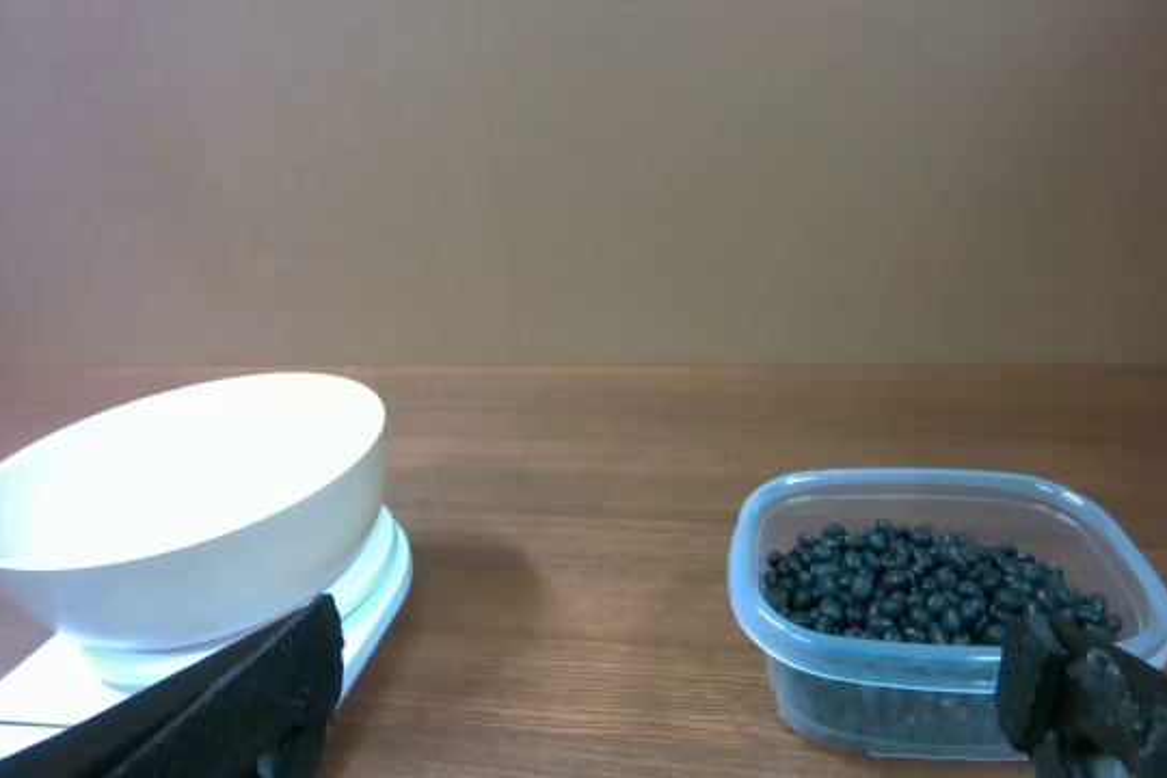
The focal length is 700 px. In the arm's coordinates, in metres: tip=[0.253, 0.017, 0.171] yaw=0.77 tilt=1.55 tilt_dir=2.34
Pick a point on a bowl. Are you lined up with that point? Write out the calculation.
Bowl: pixel (186, 508)
Going straight down, the gripper lands: below the image
Offset right in the image ≈ -0.273 m
Offset up in the image ≈ 0.234 m
Image right, in the arm's axes = (cos(yaw), sin(yaw)) = (cos(0.77), sin(0.77)) = (0.718, 0.696)
Image up, in the arm's axes = (-sin(yaw), cos(yaw)) = (-0.696, 0.718)
Move = offset right * image right + offset up * image up = -0.273 * (0.718, 0.696) + 0.234 * (-0.696, 0.718) = (-0.359, -0.022) m
Goal = tip + move = (0.253, 0.017) + (-0.359, -0.022) = (-0.106, -0.005) m
Distance to move = sqrt((-0.359)^2 + (-0.022)^2) = 0.360 m
Lined up (within 0.02 m)? 0.360 >= 0.02, so no
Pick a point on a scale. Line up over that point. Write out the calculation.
Scale: pixel (72, 679)
Going straight down, the gripper lands: below the image
Offset right in the image ≈ -0.272 m
Offset up in the image ≈ 0.144 m
Image right, in the arm's axes = (cos(yaw), sin(yaw)) = (cos(0.77), sin(0.77)) = (0.718, 0.696)
Image up, in the arm's axes = (-sin(yaw), cos(yaw)) = (-0.696, 0.718)
Move = offset right * image right + offset up * image up = -0.272 * (0.718, 0.696) + 0.144 * (-0.696, 0.718) = (-0.296, -0.086) m
Goal = tip + move = (0.253, 0.017) + (-0.296, -0.086) = (-0.043, -0.069) m
Distance to move = sqrt((-0.296)^2 + (-0.086)^2) = 0.308 m
Lined up to begin with (within 0.02 m)? 0.308 >= 0.02, so no
